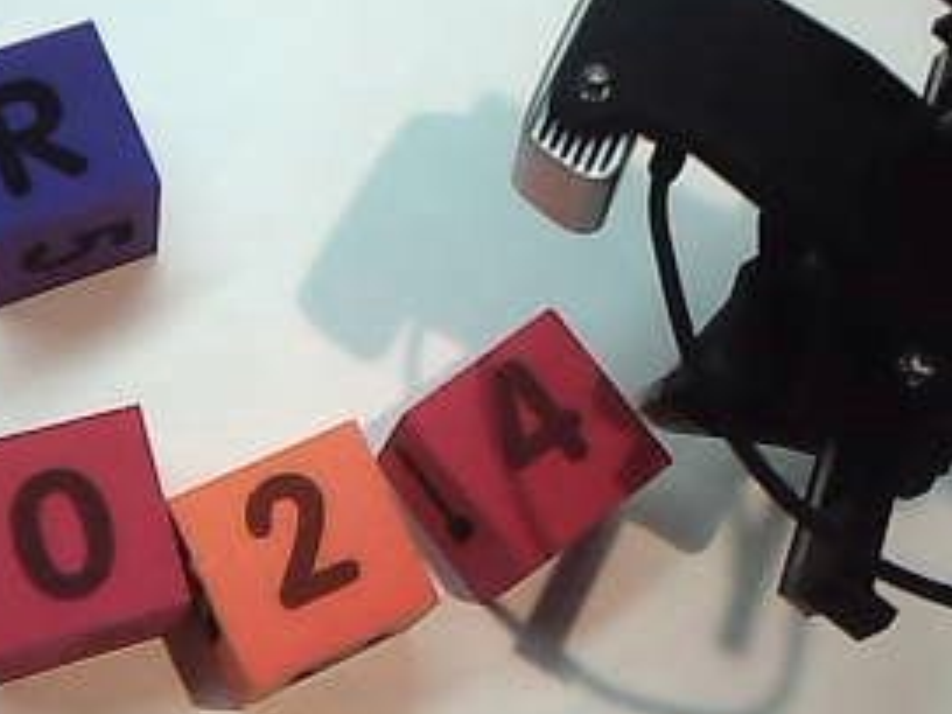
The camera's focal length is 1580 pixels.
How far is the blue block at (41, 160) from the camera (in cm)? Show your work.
Physical span ≈ 6.5 cm
Opposite edges: (4, 50), (81, 275)
Span in the image = sqrt((81 - 4)^2 + (275 - 50)^2) = 238 px
Depth = focal length * physical span / span in the image = 1580 * 6.5 / 238 = 43.2 cm
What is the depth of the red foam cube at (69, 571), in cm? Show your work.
Physical span ≈ 5.4 cm
Opposite edges: (35, 432), (90, 653)
Span in the image = sqrt((90 - 35)^2 + (653 - 432)^2) = 228 px
Depth = focal length * physical span / span in the image = 1580 * 5.4 / 228 = 37.4 cm
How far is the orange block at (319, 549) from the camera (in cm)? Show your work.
Physical span ≈ 5.2 cm
Opposite edges: (203, 603), (400, 512)
Span in the image = sqrt((400 - 203)^2 + (603 - 512)^2) = 217 px
Depth = focal length * physical span / span in the image = 1580 * 5.2 / 217 = 37.9 cm
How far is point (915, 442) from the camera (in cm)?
33.4
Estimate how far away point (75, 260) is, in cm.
43.2
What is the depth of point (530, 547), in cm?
39.0
